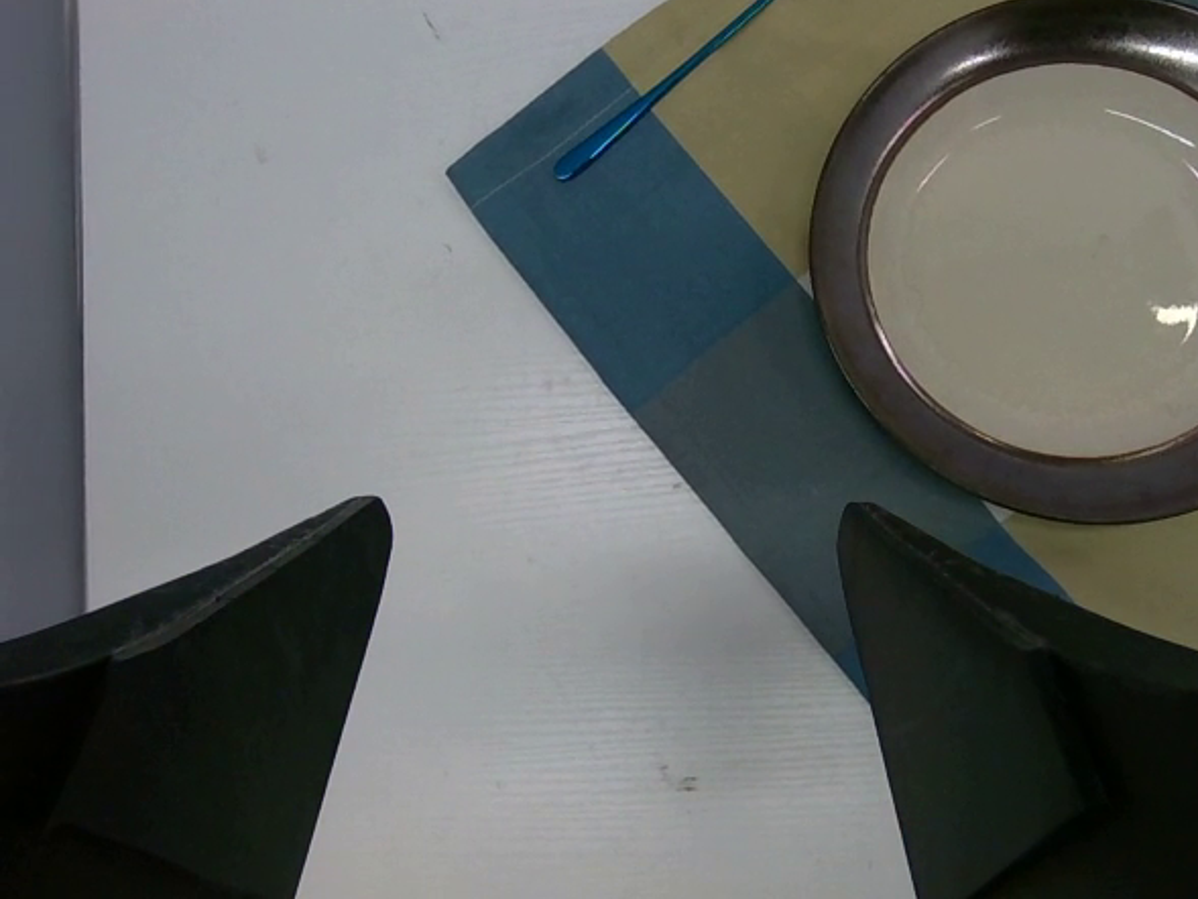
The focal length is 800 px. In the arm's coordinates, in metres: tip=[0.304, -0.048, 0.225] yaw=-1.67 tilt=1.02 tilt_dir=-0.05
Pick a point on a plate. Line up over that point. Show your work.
Plate: pixel (1054, 267)
Going straight down, the gripper lands at: (670, 526)
Error right in the picture ≈ 0.166 m
Error up in the picture ≈ 0.110 m
Picture right, in the arm's axes = (cos(yaw), sin(yaw)) = (cos(-1.67), sin(-1.67)) = (-0.099, -0.995)
Picture up, in the arm's axes = (-sin(yaw), cos(yaw)) = (0.995, -0.099)
Move = error right × picture right + error up × picture up = 0.166 × (-0.099, -0.995) + 0.110 × (0.995, -0.099) = (0.093, -0.176) m
Target = tip + move = (0.304, -0.048) + (0.093, -0.176) = (0.397, -0.224) m
Length of the move = √(0.093² + (-0.176)²) = 0.199 m
Lined up before moving (within 0.02 m)? 0.199 ≥ 0.02, so no
